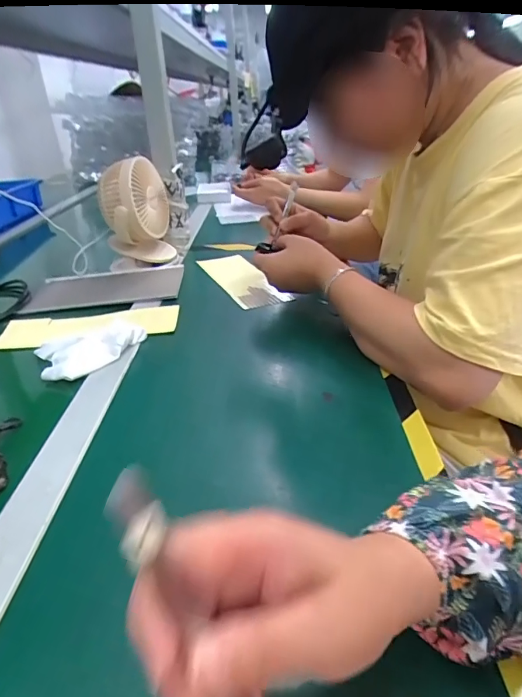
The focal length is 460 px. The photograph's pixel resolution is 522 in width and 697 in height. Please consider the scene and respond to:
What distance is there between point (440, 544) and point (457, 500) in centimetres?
3.2

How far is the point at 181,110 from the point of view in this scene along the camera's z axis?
5.826 feet

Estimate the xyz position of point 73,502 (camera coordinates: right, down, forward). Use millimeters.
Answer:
(-154, 126, 376)

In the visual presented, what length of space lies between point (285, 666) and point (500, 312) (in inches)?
14.80

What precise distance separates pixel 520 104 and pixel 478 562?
1.625 ft

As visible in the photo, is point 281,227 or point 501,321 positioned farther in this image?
point 281,227

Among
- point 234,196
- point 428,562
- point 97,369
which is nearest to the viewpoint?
point 428,562

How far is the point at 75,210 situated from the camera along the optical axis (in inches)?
56.99

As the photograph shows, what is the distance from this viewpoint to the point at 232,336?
0.655m

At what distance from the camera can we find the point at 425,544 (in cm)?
22.0

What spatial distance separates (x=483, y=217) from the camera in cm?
44.4

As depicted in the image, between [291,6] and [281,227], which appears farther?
[281,227]

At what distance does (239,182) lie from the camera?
1.278 metres

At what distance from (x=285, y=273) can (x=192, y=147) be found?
4.631 feet

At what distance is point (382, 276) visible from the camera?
0.752 m

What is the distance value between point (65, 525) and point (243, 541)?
0.244 metres

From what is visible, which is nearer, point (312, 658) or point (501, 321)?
point (312, 658)

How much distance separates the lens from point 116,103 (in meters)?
2.165

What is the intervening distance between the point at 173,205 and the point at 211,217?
355 mm

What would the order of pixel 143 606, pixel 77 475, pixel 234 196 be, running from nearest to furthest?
pixel 143 606 < pixel 77 475 < pixel 234 196

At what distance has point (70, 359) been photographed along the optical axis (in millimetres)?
525

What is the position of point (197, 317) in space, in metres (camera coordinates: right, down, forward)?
(-0.091, -0.044, 0.656)

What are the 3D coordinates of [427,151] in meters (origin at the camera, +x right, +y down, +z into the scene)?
(0.210, -0.247, 0.578)
